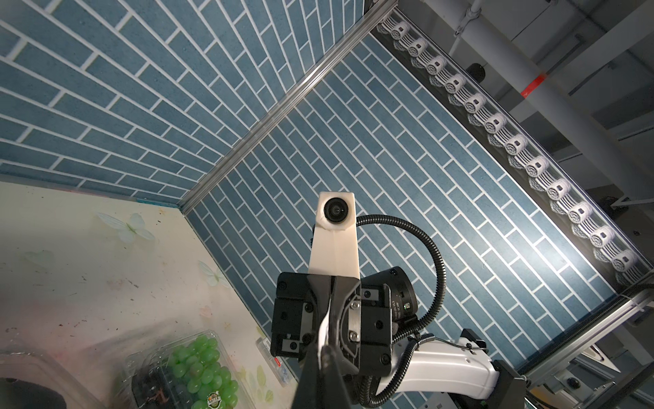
Please tell me the depth of the spot at (x=493, y=141) as seen from the camera.
Around 0.619 metres.
In terms of depth, which comes first from the camera: the spot at (x=196, y=356) or the spot at (x=399, y=59)?
The spot at (x=196, y=356) sits closer.
Along the viewing direction, how far away is the spot at (x=566, y=251)?
That's 0.585 metres.
Which of the spot at (x=495, y=117) or the spot at (x=410, y=298) is the shorter distance from the camera?
The spot at (x=410, y=298) is closer to the camera.
Give me the depth of the spot at (x=377, y=250).
0.663 metres from the camera.
how far between the spot at (x=495, y=117) and the spot at (x=566, y=251)
About 0.371 metres apart.
